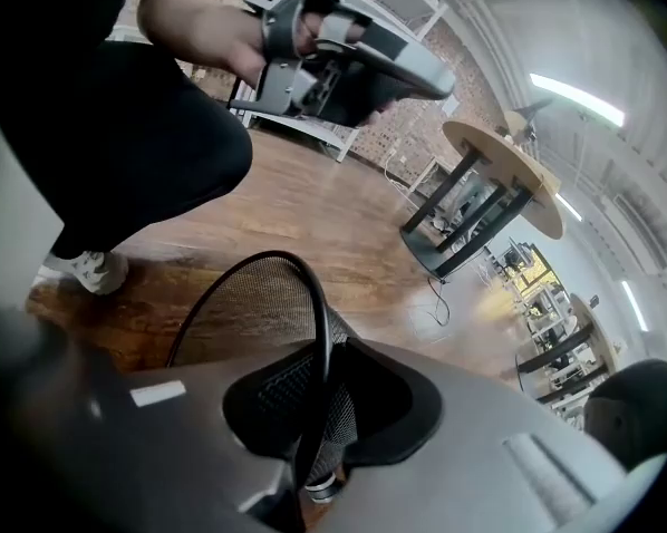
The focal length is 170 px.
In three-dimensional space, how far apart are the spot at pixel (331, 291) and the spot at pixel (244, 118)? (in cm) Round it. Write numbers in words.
one hundred forty-seven centimetres

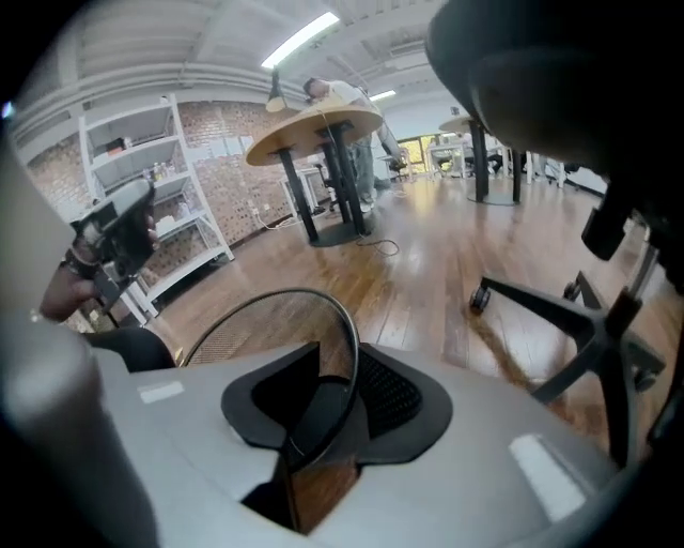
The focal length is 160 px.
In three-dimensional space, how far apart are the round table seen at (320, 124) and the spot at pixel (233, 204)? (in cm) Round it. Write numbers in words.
one hundred eighty-three centimetres

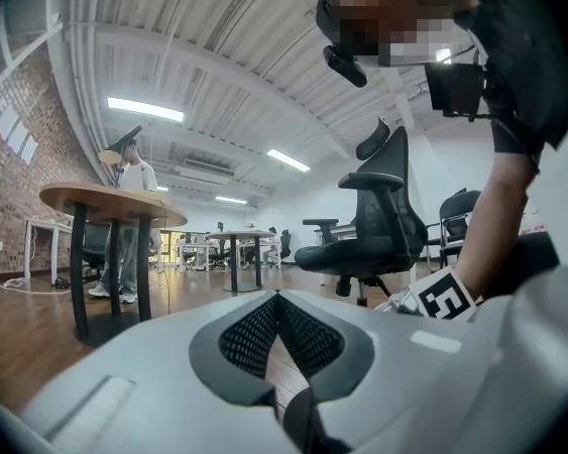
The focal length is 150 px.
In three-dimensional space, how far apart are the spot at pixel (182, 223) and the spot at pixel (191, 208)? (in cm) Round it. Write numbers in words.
four hundred seventeen centimetres

